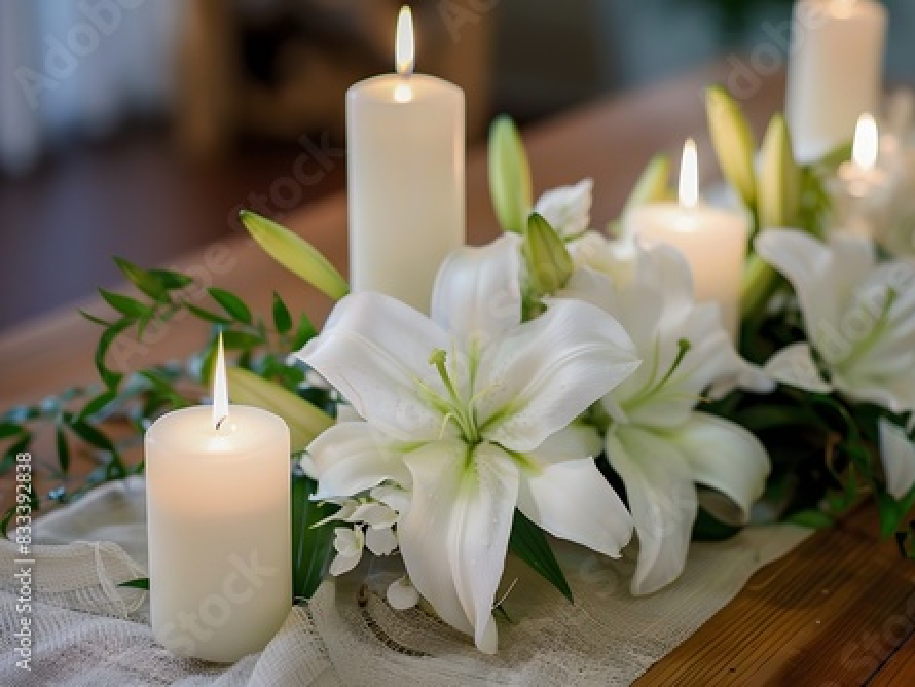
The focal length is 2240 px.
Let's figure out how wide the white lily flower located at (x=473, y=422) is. 155 millimetres
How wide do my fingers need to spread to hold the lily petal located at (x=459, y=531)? 51 millimetres
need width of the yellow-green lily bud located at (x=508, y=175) 23 millimetres
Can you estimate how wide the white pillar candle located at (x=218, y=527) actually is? 63 millimetres
